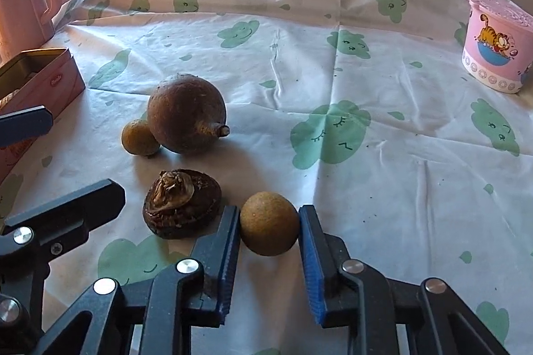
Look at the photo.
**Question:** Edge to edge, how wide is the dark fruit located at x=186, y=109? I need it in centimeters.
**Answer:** 4.6 cm

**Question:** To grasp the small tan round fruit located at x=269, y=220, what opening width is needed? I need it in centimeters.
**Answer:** 2.3 cm

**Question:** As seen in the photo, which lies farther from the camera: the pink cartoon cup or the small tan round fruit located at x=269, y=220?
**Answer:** The pink cartoon cup

